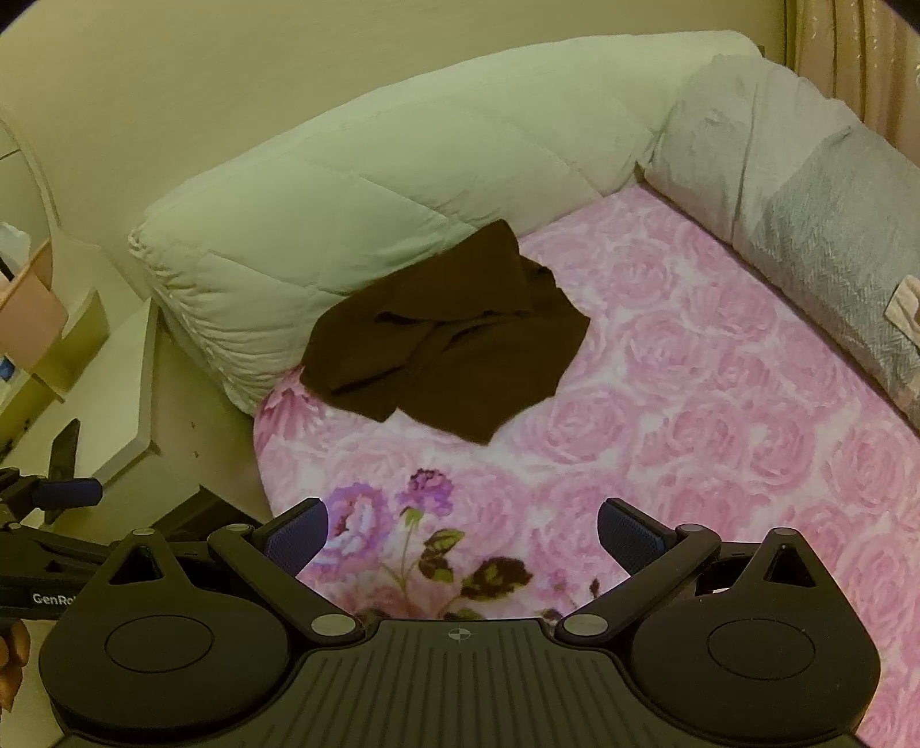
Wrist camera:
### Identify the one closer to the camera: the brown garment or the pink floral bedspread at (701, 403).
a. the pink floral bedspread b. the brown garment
a.

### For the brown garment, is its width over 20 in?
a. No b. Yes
a.

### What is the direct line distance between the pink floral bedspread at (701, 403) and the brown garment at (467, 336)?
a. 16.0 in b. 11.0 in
b.

